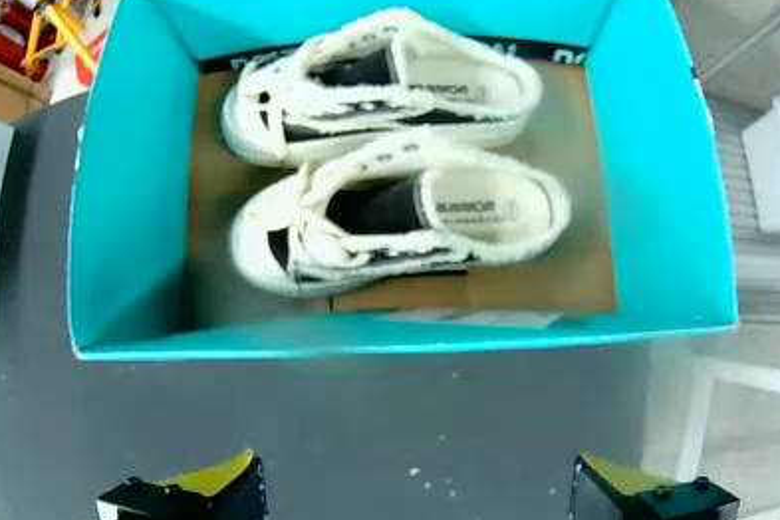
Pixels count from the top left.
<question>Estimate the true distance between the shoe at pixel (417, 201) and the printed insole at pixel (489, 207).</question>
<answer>Measured in 3D, the distance from the shoe at pixel (417, 201) to the printed insole at pixel (489, 207) is 8.2 centimetres.</answer>
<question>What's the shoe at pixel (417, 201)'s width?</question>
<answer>The shoe at pixel (417, 201) has a width of 8.9 centimetres.</answer>
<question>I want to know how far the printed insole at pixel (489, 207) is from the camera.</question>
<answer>The printed insole at pixel (489, 207) is at a depth of 31.5 centimetres.</answer>
